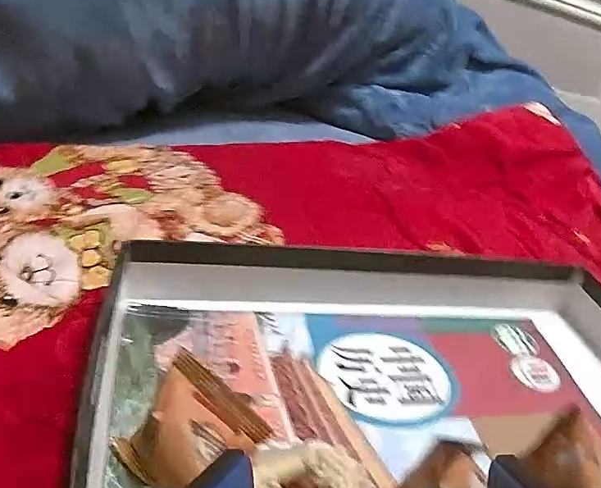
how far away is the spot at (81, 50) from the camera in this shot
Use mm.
I'd estimate 581 mm.

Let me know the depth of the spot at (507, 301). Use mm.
It's about 408 mm away.

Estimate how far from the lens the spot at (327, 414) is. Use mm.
The depth is 292 mm.

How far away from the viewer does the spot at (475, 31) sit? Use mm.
The spot at (475, 31) sits about 937 mm away.

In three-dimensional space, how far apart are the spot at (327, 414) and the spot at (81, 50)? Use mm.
About 471 mm apart.

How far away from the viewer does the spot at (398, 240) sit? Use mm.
516 mm or so.

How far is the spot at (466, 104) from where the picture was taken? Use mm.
Its depth is about 820 mm.

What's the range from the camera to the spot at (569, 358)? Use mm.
Close to 362 mm.

